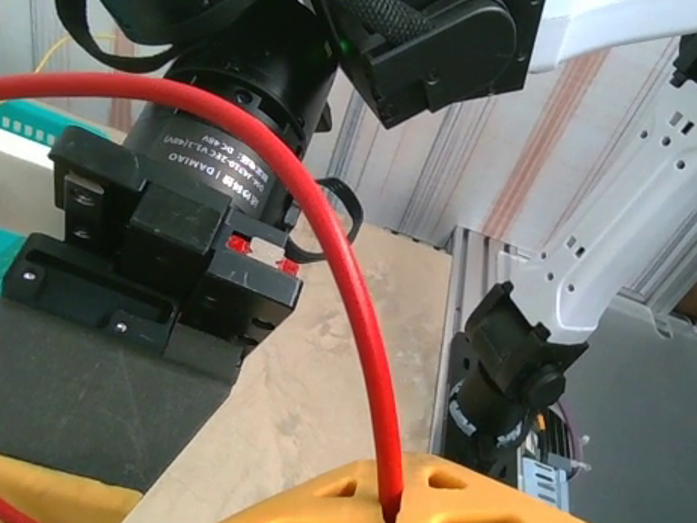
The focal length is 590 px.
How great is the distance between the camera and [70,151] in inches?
5.40

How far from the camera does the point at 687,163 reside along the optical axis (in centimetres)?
35.7

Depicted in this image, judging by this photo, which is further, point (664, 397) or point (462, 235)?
point (462, 235)

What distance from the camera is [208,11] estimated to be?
17.5 cm

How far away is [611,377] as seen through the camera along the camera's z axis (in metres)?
0.647

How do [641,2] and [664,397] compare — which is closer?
[641,2]

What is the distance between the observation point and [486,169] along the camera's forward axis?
743 millimetres

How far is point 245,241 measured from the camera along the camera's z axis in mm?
154

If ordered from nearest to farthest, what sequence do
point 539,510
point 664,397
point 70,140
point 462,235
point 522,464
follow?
point 539,510, point 70,140, point 522,464, point 664,397, point 462,235

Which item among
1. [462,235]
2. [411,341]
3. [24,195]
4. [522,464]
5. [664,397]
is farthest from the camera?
[462,235]

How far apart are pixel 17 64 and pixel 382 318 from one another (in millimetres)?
595

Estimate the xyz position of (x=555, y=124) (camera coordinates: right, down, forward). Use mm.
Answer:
(249, -164, 691)

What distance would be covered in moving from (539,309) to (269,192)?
12.06 inches

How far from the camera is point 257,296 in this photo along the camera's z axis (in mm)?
146

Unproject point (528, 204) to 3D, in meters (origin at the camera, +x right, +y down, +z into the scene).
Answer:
(0.237, -0.075, 0.759)

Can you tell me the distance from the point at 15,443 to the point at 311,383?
0.401m

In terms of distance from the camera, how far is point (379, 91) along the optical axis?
19.7cm

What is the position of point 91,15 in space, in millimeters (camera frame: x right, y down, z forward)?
(-313, -300, 734)

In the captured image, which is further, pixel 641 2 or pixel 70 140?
pixel 641 2

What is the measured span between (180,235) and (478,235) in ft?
2.266

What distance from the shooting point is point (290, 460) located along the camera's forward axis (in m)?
0.466

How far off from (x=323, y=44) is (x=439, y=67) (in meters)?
0.044

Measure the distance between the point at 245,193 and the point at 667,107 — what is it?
317 millimetres
